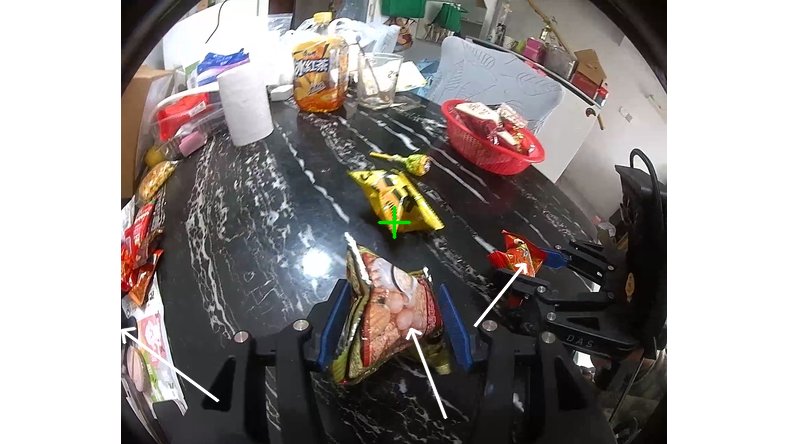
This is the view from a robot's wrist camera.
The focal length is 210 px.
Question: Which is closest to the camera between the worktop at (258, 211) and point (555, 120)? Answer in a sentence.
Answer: Of the two, the worktop at (258, 211) and point (555, 120), the one nearest the camera is the worktop at (258, 211).

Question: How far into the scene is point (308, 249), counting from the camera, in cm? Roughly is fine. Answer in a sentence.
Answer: In camera coordinates, point (308, 249) has a depth of 17 centimeters.

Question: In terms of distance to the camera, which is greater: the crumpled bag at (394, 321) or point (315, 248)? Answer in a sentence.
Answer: When the crumpled bag at (394, 321) and point (315, 248) are compared by camera distance, the farther is point (315, 248).

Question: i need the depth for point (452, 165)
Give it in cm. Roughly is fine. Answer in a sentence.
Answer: Along the camera's viewing axis, point (452, 165) is 27 centimeters out.

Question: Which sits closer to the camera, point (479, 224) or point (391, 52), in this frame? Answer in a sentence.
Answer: Between point (391, 52) and point (479, 224), the nearer to the camera turns out to be point (479, 224).

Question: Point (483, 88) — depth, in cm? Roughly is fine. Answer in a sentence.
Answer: The photo places point (483, 88) at a depth of 51 centimeters.

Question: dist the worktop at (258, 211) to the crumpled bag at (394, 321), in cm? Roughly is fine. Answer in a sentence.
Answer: Taking depth into account, the worktop at (258, 211) and the crumpled bag at (394, 321) are 18 centimeters apart.

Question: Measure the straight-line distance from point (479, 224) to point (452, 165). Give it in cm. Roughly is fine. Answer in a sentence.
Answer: Going straight from point (479, 224) to point (452, 165) covers 10 centimeters.

